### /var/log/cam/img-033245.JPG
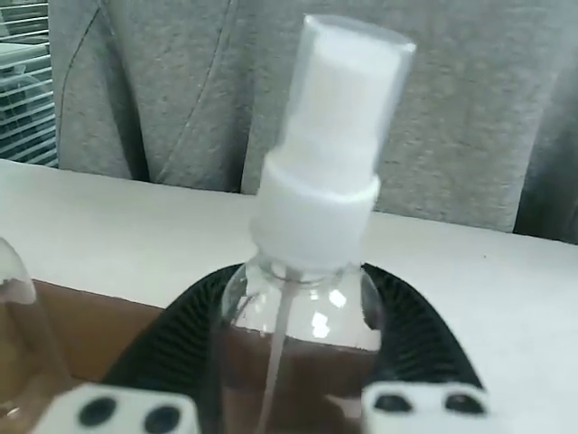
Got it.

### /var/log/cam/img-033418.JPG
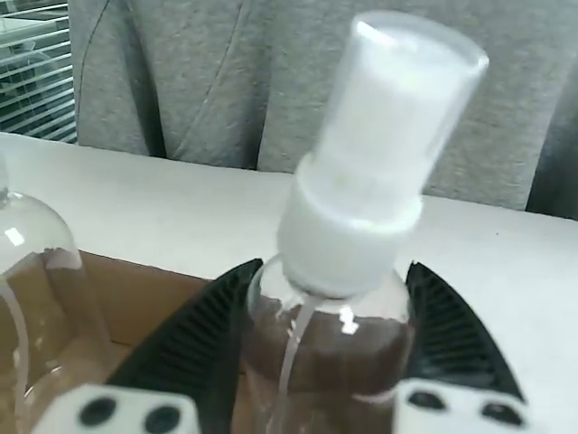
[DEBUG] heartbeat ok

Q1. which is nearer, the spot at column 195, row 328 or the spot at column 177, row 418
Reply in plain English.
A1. Checking the spot at column 195, row 328 against the spot at column 177, row 418, the one with less depth is the spot at column 177, row 418.

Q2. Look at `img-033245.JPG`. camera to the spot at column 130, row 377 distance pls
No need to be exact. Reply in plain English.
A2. The picture puts the spot at column 130, row 377 at a depth of 0.08 metres.

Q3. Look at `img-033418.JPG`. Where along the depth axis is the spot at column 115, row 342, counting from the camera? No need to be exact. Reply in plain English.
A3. Looking through the camera, the spot at column 115, row 342 is about 0.22 metres away.

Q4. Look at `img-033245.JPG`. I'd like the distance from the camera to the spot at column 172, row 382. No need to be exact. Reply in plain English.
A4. From the lens, the spot at column 172, row 382 is about 0.08 metres away.

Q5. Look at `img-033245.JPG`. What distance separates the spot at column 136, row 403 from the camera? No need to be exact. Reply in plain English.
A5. The spot at column 136, row 403 sits 0.07 metres from the camera.

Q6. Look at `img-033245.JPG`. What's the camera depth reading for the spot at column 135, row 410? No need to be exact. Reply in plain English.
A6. The estimated depth of the spot at column 135, row 410 from the camera is 0.07 metres.

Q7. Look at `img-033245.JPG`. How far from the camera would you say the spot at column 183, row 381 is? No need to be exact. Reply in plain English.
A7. Judging by eye, the spot at column 183, row 381 is 0.09 metres from the camera.

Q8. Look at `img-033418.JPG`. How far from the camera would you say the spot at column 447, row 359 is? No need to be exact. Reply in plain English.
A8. The scene depth at the spot at column 447, row 359 is 0.09 metres.

